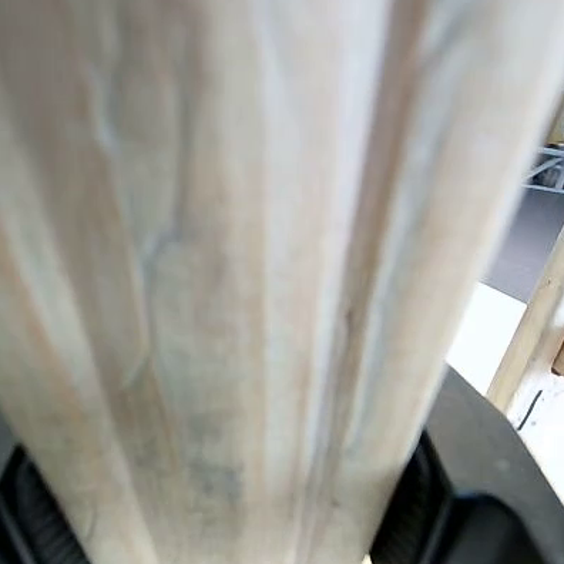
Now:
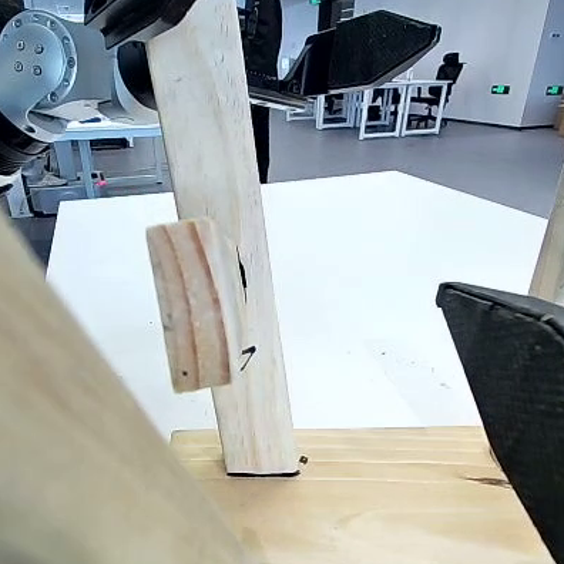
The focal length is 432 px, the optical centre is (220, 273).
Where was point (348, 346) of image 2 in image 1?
hidden
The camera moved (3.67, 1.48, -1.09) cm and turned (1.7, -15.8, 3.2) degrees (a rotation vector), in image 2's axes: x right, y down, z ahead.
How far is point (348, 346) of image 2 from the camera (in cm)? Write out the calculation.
Match in image 1: hidden, so can't triangulate
Estimated depth ≈ 36.3 cm
